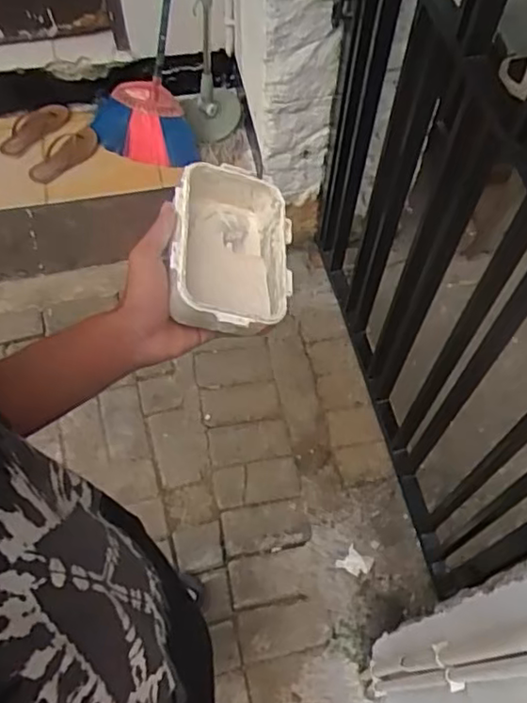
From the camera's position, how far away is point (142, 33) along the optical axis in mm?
1678

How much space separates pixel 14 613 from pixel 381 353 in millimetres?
1275

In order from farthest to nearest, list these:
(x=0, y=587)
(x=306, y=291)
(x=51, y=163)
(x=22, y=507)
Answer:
(x=306, y=291), (x=51, y=163), (x=22, y=507), (x=0, y=587)

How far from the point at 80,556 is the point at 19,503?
52mm

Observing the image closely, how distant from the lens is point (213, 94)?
67.41 inches

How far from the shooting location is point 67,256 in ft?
5.99

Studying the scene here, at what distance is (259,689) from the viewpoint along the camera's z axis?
4.450ft

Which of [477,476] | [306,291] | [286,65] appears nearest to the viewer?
[477,476]

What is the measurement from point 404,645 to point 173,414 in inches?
34.13

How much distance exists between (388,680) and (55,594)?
42.03 inches

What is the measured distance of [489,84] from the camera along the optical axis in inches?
34.55

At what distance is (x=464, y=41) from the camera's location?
874 millimetres

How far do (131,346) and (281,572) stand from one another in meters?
1.11

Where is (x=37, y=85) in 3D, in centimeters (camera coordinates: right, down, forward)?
(-62.1, -73.2, 175.8)

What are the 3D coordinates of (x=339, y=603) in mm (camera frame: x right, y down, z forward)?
(174, 578, 1446)

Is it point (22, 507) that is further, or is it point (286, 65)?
point (286, 65)

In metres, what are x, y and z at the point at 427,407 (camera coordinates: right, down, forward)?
(0.345, 0.118, 1.322)

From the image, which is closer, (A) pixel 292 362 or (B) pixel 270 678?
(B) pixel 270 678

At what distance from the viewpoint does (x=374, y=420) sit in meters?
1.66

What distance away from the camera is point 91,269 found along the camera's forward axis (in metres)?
1.87

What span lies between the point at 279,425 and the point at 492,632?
1.07m

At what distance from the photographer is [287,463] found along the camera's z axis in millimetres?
1630

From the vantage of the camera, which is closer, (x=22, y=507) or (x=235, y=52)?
(x=22, y=507)
